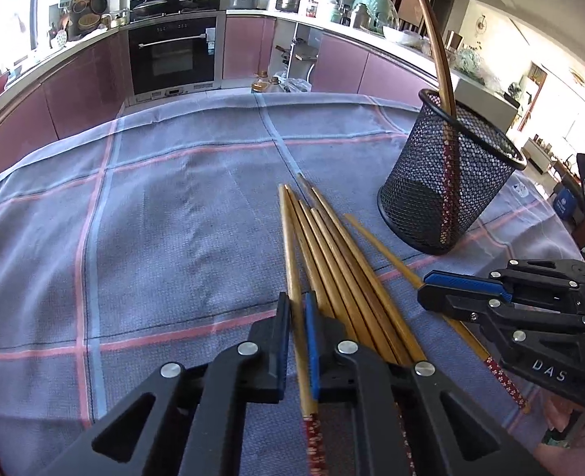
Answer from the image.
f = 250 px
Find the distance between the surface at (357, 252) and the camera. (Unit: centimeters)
15.7 centimeters
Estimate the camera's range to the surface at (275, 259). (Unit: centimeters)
14.9 centimeters
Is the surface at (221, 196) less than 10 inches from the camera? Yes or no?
yes
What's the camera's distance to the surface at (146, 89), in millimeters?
1668 millimeters
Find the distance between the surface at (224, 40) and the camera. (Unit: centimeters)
160.6 centimeters
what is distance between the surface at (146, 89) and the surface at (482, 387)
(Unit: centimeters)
255.5 centimeters
